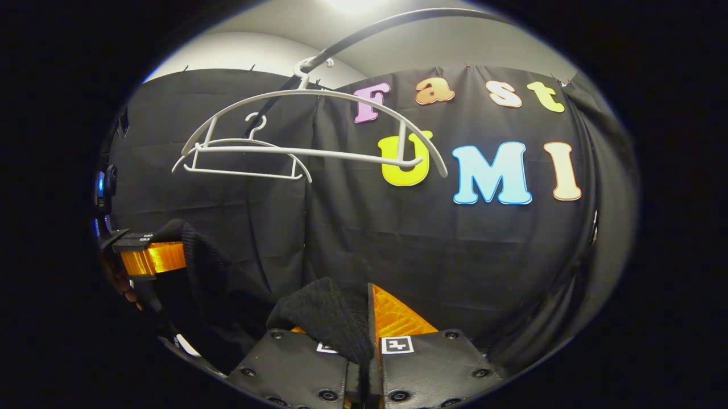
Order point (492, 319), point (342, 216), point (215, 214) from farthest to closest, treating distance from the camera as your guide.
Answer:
point (342, 216), point (215, 214), point (492, 319)

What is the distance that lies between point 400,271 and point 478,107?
0.984m

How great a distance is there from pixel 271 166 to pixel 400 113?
0.849 m

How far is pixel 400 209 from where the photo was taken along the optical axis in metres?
0.860

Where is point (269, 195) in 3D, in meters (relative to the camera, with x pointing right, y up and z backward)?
(-0.556, 0.087, -0.956)

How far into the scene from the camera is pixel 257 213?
2.888 ft

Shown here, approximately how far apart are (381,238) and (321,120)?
0.981 metres

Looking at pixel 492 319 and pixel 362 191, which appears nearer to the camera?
pixel 492 319

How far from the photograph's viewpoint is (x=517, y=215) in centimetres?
53.3

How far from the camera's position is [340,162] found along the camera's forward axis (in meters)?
1.073

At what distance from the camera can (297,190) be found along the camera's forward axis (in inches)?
43.52

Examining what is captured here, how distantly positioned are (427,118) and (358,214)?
683mm

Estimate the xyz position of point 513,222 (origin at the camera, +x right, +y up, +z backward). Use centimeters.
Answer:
(58.4, -6.3, -54.3)

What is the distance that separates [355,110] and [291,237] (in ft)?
3.253

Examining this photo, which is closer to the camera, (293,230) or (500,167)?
(500,167)

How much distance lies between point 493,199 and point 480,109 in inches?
18.98

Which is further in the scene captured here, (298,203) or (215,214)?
(298,203)

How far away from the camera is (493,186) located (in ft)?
1.967

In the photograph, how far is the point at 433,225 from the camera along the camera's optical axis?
2.491 ft

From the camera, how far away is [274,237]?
0.933 m

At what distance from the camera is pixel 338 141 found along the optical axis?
1090 millimetres

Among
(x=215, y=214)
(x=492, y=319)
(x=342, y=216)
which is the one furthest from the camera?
(x=342, y=216)

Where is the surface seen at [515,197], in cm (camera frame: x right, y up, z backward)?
(58.7, 5.1, -53.9)
